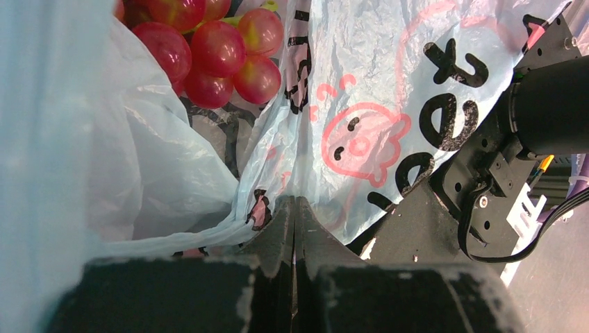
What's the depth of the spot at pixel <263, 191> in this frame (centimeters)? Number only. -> 13.6
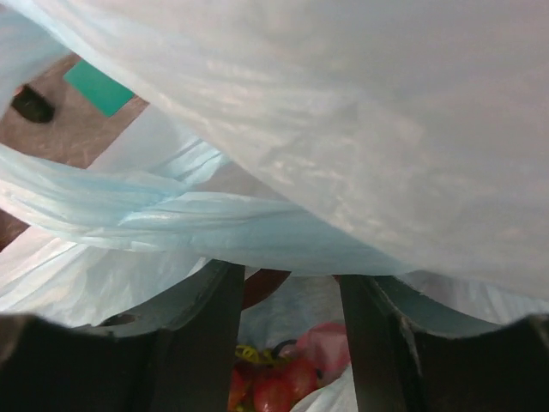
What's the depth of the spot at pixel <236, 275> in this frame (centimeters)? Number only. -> 12.8
